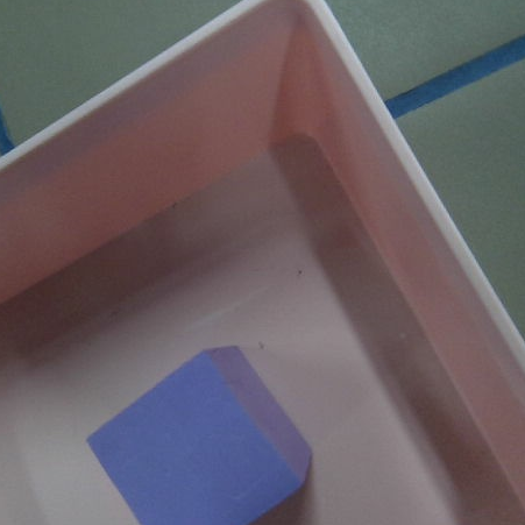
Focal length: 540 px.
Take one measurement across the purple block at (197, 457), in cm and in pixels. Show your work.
Actual size: about 7.6 cm
Edge pixels: (128, 505), (275, 403)
Apparent size = sqrt((275 - 128)^2 + (505 - 403)^2) = 179 px
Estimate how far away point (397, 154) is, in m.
0.154
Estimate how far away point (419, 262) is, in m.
0.192
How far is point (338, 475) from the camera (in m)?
0.249
